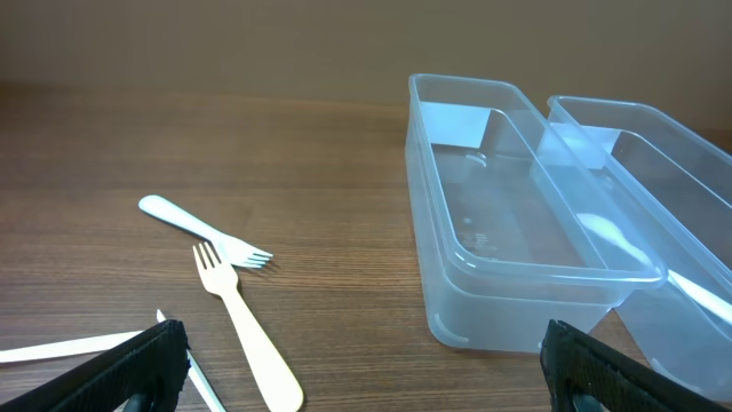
Measured from the fingertips, the cream fork at (276, 379) is 17.4 centimetres away.
Measured from the fingertips, the white plastic fork at (245, 256) is 24.7 centimetres away.
